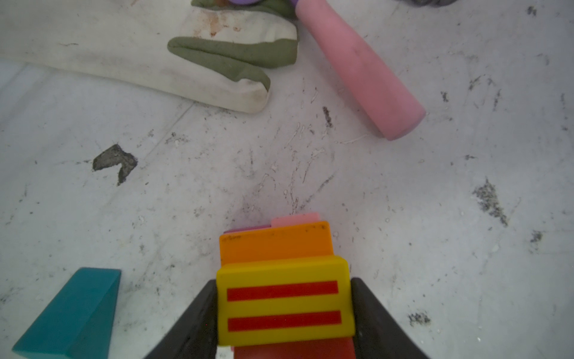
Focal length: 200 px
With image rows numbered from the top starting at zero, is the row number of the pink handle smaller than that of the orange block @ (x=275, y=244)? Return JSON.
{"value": "yes"}
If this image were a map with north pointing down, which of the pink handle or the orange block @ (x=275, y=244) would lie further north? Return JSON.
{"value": "the orange block"}
